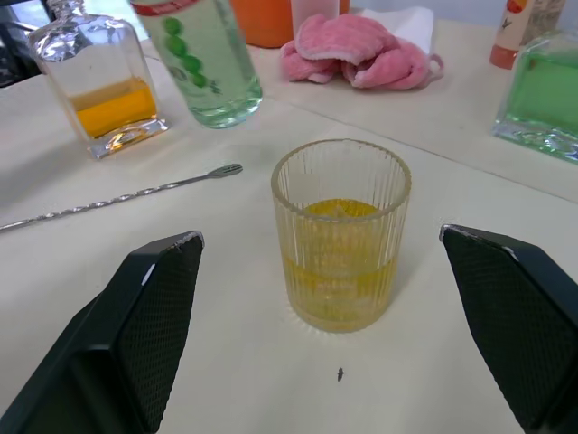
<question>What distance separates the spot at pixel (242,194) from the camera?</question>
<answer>roughly 12.1 inches</answer>
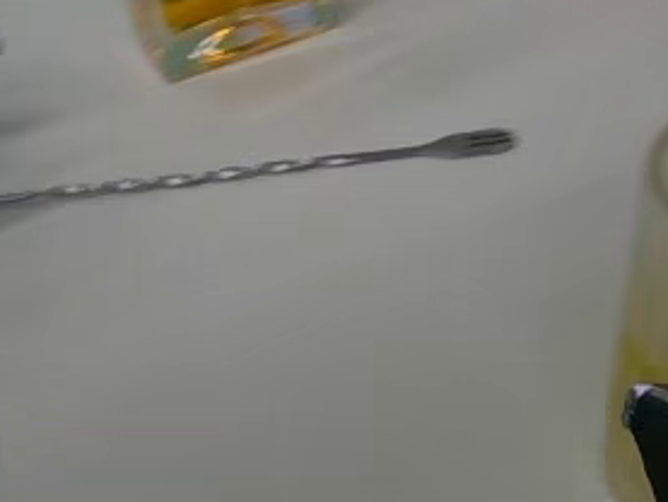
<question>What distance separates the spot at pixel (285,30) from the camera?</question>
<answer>roughly 17.6 inches</answer>
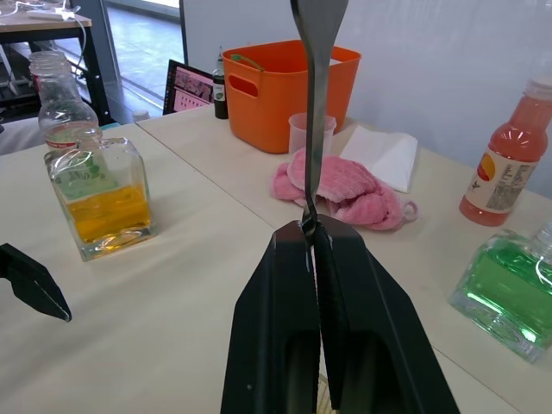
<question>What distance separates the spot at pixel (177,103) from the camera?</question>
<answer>roughly 42.3 inches</answer>
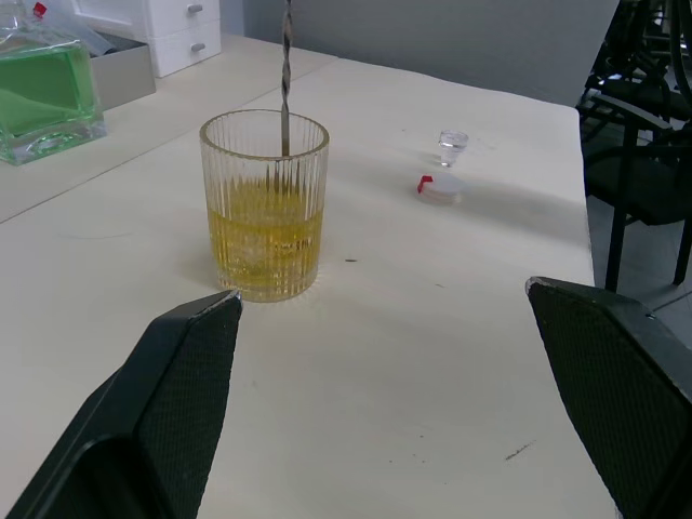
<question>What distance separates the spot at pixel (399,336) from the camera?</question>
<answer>roughly 9.8 inches</answer>
